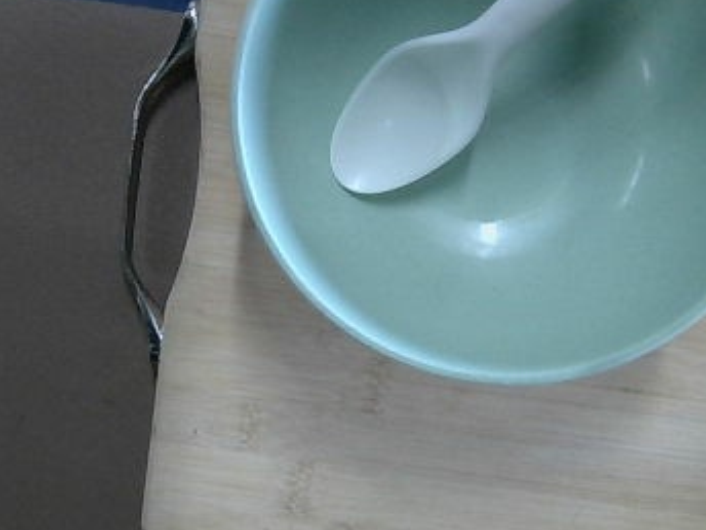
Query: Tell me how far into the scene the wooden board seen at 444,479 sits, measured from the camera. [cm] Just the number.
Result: 31.2
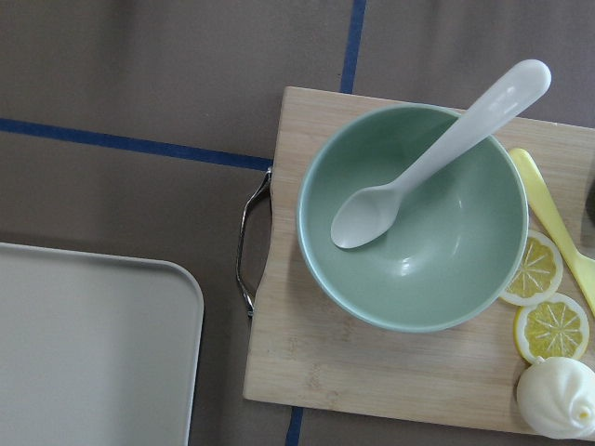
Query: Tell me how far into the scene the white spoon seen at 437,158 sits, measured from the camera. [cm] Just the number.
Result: 25.8
